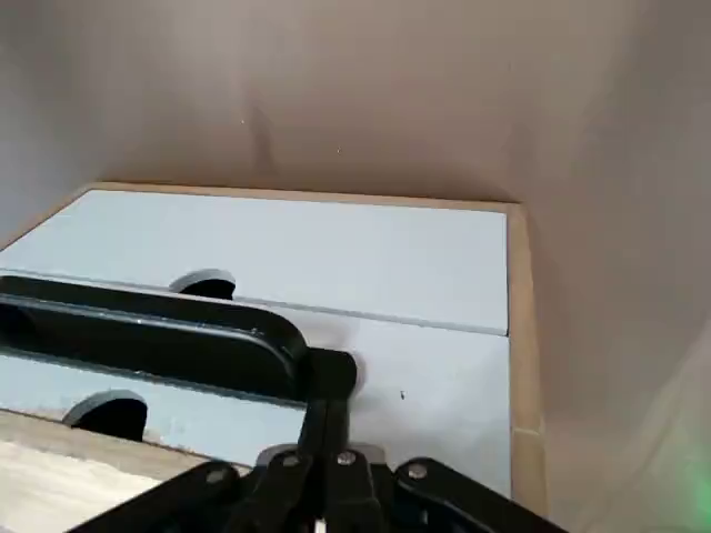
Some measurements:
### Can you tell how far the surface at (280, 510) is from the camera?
The depth is 3.3 in.

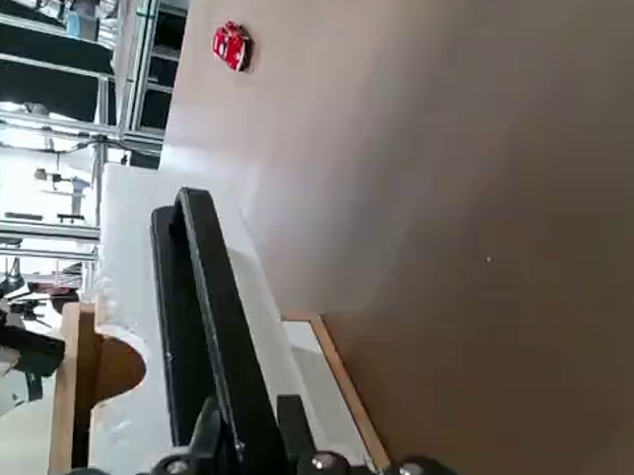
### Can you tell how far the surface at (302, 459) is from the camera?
The depth is 4.4 in.

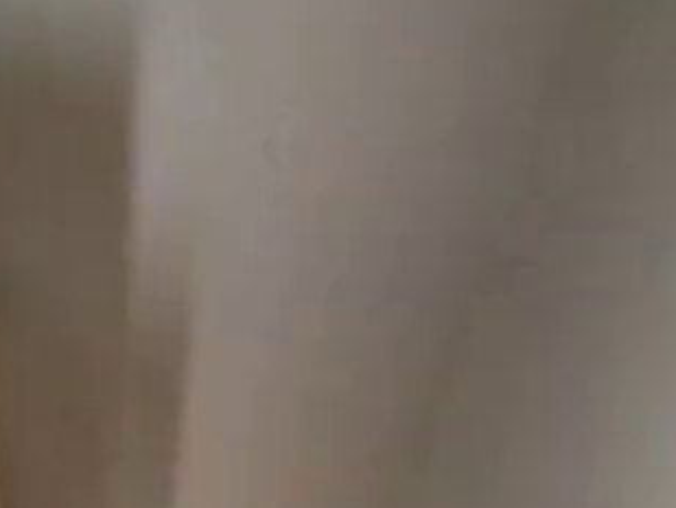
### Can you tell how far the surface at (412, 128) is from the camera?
The depth is 15.3 in.

